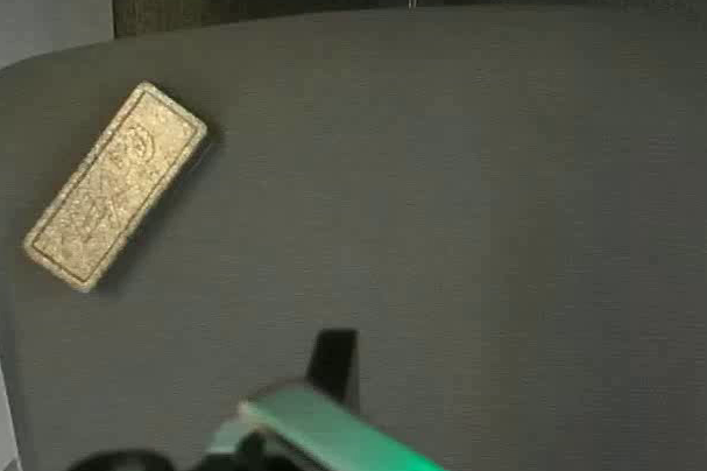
Input: Which way does the eraser travel if it's shoved outward, away from the photo's middle, left or right?
Output: Left.
Input: Panning which way, right or left, would be sensible if you want the eraser centred in the shot?
Output: Left.
